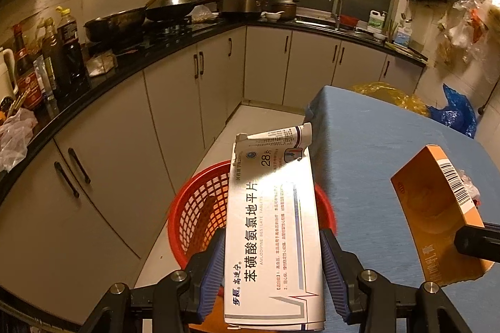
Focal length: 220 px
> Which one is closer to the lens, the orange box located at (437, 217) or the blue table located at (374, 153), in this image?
The orange box.
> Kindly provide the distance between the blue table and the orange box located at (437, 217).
0.294 m.
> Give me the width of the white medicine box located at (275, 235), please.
0.052 m.
